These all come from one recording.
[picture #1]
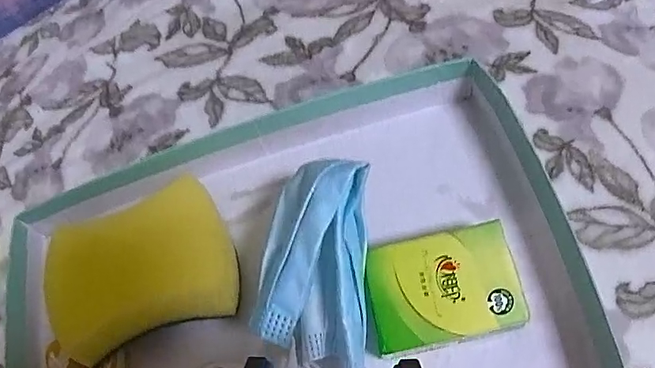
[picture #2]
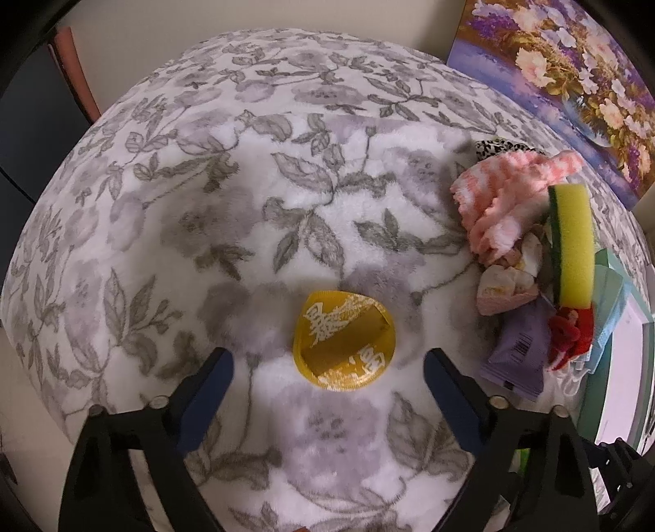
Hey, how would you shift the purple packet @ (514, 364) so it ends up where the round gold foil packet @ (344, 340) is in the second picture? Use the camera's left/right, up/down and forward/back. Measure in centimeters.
10.0 centimeters left / 2.0 centimeters up / 0.8 centimeters forward
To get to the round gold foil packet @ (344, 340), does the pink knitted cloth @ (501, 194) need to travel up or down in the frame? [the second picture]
down
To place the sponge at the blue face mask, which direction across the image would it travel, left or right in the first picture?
right
